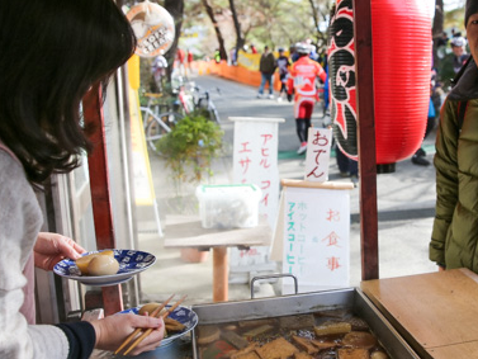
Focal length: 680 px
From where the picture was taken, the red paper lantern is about 208.5 centimeters away.
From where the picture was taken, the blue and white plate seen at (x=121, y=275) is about 113.9 centimeters away.
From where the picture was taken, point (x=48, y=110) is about 88.5 centimeters away.
